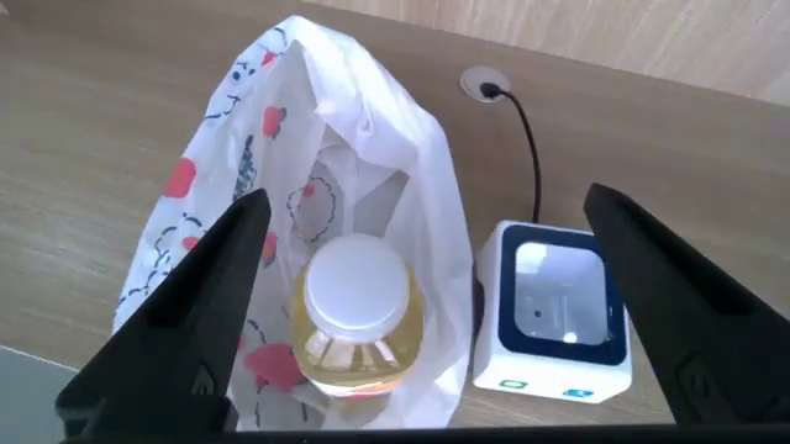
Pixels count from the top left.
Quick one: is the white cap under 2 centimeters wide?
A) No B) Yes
A
